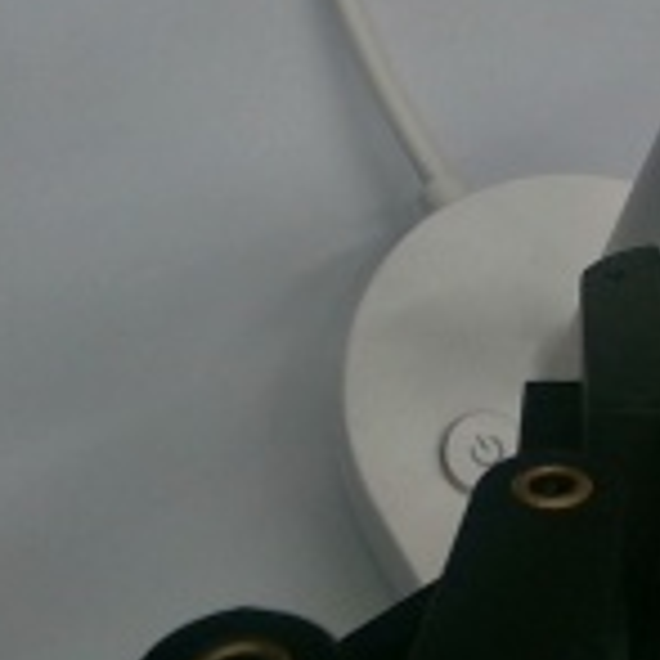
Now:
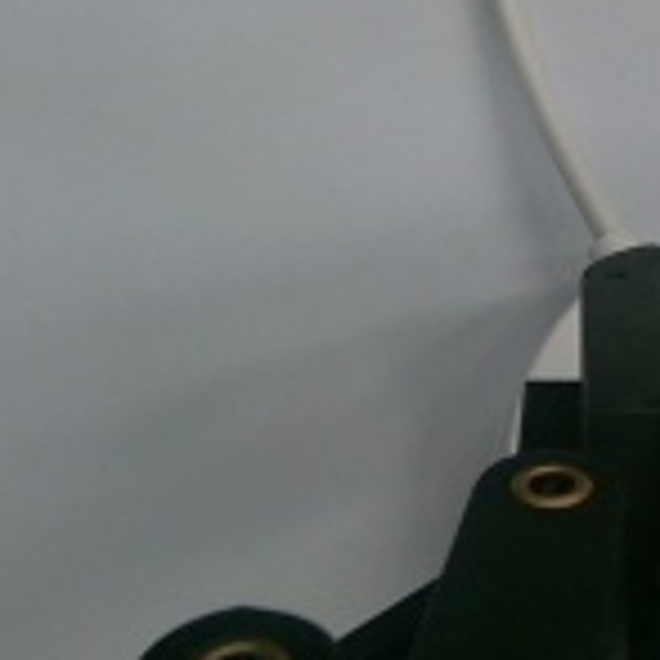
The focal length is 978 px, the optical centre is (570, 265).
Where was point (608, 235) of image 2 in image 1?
[436, 180]
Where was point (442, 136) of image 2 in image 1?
[286, 105]
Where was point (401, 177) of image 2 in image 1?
[250, 145]
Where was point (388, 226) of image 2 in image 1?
[240, 191]
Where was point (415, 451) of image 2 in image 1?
[276, 387]
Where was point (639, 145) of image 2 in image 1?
[472, 97]
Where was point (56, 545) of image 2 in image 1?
out of view
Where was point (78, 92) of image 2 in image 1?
out of view
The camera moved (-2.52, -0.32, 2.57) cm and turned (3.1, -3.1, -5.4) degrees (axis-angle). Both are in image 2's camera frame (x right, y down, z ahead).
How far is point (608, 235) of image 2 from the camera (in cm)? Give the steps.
Match in image 1: (436, 180)
Lens distortion: small
Corrected for the turn = (436, 180) rotated by (-3.1, 3.1, 5.4) degrees = (496, 224)
Shift in x = 496 - 608 = -112 px
Pixels from centre = 496 - 570 = -74 px
Depth = (focal length * move right - pixels from centre * move ahead) / shift = (978 * (-2.52) - (-74) * 2.57) / (-112) = (-2464.56 - (-190.18)) / (-112) = -2274.38 / (-112) = 20.3 cm
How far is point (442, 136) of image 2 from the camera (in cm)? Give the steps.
Match in image 1: (286, 105)
Lens distortion: small
Corrected for the turn = (286, 105) rotated by (-3.1, 3.1, 5.4) degrees = (358, 138)
Shift in x = 358 - 442 = -84 px
Pixels from centre = 358 - 570 = -212 px
Depth = (focal length * move right - pixels from centre * move ahead) / shift = (978 * (-2.52) - (-212) * 2.57) / (-84) = (-2464.56 - (-544.84)) / (-84) = -1919.72 / (-84) = 22.9 cm
